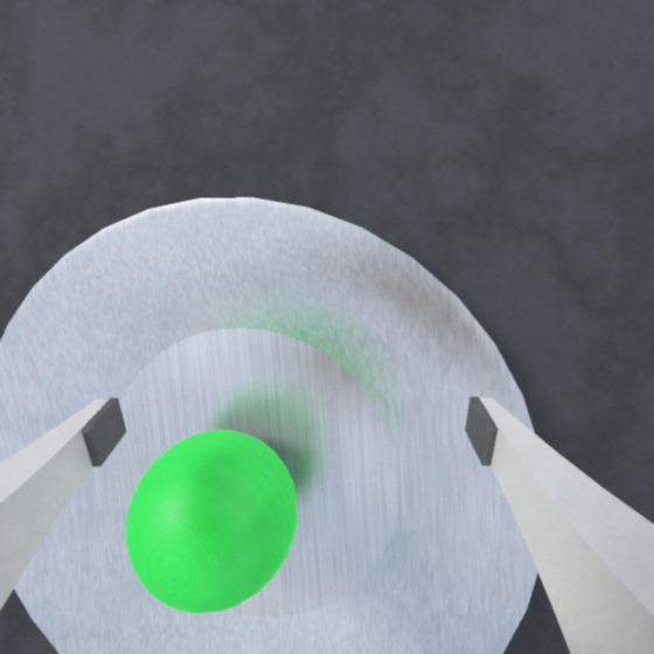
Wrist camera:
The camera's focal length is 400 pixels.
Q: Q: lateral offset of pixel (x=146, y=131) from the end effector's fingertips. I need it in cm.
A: 6.6cm to the left.
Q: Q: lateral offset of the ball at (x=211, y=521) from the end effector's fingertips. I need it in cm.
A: 2.5cm to the left.
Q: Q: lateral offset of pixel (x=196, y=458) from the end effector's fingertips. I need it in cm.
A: 3.3cm to the left.
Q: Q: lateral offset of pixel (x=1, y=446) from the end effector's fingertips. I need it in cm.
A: 13.1cm to the left.
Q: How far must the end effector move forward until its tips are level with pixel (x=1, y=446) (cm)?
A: 4.8cm.
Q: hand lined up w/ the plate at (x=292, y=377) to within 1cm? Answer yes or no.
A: No.
